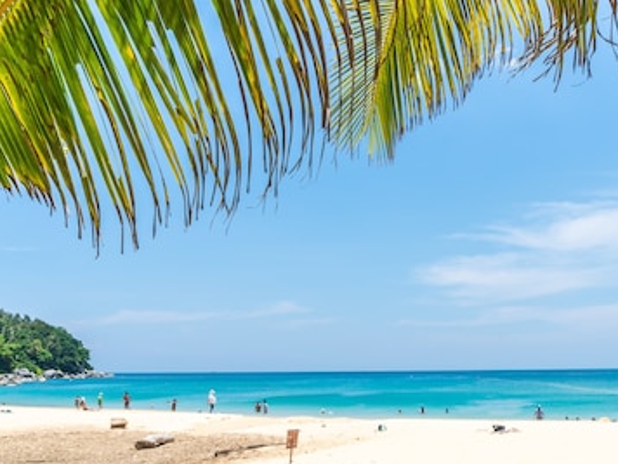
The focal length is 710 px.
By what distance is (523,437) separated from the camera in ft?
56.8

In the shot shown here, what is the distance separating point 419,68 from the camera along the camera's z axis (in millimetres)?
2526

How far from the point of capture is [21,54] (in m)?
1.78

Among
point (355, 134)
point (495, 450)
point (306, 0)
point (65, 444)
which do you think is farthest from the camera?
point (65, 444)

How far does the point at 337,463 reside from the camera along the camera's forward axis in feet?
41.3

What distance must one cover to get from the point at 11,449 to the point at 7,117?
57.2ft

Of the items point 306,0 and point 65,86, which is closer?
point 306,0

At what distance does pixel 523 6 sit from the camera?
233 centimetres

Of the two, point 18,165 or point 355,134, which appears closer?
point 18,165

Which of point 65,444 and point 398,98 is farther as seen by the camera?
point 65,444

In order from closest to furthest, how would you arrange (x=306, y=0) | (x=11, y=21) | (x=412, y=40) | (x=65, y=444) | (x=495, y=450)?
(x=306, y=0) → (x=11, y=21) → (x=412, y=40) → (x=495, y=450) → (x=65, y=444)

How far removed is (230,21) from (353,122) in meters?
1.50

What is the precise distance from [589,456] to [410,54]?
12.6m

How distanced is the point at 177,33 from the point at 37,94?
0.45 metres

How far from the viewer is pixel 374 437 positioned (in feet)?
60.2

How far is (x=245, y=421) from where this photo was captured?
26118mm

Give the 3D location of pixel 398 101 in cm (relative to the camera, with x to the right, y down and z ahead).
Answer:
(33, -49, 267)

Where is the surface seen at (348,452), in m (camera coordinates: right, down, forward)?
(0.79, 4.43, 14.32)

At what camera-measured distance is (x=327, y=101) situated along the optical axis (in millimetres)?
1497

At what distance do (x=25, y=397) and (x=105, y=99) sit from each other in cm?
7413

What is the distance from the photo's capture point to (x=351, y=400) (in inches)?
2857

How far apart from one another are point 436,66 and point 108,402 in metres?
69.3

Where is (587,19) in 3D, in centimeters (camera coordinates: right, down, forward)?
(77, -59, 199)
